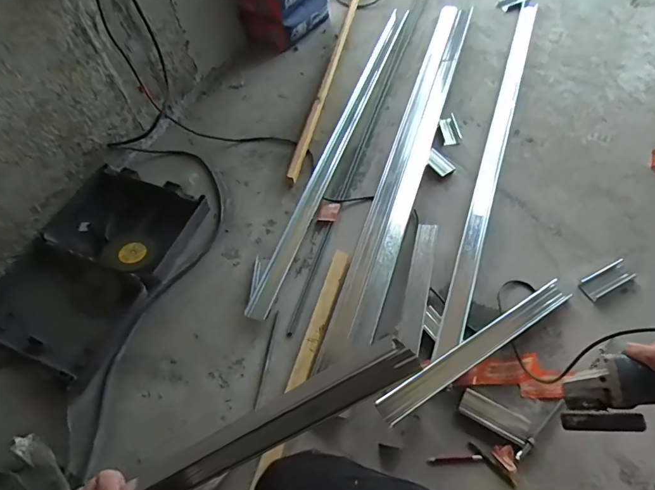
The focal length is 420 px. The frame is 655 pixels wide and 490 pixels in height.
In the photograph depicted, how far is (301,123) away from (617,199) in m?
0.834

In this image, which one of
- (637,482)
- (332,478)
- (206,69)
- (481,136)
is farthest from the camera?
(206,69)

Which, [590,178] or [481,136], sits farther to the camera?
[481,136]

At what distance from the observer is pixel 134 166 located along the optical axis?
3.691ft

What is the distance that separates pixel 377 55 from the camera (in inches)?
53.65

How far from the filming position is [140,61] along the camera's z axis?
1.088m

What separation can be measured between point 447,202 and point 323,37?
30.37 inches

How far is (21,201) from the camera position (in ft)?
3.078

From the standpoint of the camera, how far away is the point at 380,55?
135.5cm

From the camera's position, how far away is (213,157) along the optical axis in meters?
1.160

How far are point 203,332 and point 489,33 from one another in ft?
4.204

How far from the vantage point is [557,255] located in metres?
0.945

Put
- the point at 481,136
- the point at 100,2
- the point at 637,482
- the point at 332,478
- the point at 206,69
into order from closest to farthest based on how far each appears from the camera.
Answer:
the point at 332,478 < the point at 637,482 < the point at 100,2 < the point at 481,136 < the point at 206,69

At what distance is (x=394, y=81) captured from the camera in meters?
1.292

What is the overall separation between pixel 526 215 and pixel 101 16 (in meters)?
1.071

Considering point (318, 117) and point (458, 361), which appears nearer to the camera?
point (458, 361)

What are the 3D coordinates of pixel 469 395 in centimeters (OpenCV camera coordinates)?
(26.9, 28.6, 78.1)

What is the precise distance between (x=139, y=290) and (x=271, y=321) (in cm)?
30.8

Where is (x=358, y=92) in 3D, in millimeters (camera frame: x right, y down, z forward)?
(94, -456, 1275)

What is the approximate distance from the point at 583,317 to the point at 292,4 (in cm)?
118.2

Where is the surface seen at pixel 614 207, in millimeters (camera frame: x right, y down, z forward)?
(696, -89, 1013)

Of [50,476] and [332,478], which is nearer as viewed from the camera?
[332,478]

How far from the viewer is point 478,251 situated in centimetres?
95.9
